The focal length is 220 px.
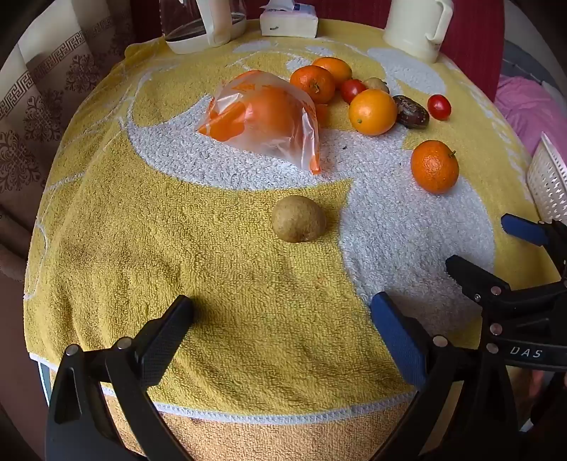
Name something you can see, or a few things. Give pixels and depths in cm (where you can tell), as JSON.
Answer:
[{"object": "plastic bag", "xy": [262, 117], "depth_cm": 11.0}, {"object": "curtain", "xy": [42, 106]}]

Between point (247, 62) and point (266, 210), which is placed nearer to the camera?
point (266, 210)

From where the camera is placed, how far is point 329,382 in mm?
91

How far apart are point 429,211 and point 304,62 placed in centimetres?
21.7

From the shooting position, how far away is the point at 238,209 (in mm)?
134

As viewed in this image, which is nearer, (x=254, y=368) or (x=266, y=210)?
(x=254, y=368)

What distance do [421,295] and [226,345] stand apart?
0.116m

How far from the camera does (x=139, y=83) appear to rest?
199mm

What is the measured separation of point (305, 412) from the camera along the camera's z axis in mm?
87

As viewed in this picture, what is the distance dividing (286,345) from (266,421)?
0.159 ft

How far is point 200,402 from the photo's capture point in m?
0.087

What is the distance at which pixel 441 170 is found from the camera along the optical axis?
0.115 meters

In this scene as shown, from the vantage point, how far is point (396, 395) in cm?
8.6

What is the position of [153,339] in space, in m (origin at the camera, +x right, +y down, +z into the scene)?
(-0.049, 0.041, 0.067)

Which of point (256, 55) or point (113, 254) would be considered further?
point (256, 55)

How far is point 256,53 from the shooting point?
214mm

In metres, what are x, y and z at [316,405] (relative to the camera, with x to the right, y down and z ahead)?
(0.019, 0.090, 0.088)

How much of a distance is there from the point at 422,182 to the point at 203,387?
0.189 m
